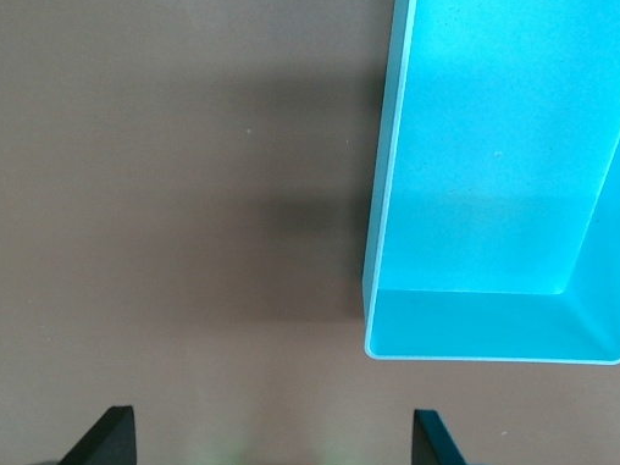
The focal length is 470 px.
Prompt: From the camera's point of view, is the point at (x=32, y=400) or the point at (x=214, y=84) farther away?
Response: the point at (x=32, y=400)

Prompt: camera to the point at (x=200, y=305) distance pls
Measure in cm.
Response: 50.2 centimeters

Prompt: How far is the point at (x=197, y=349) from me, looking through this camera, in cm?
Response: 52.8 centimeters

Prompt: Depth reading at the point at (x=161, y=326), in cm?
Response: 51.3 centimeters

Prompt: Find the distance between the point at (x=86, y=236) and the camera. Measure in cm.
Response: 46.4 centimeters

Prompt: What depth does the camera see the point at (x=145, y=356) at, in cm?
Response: 53.1 centimeters

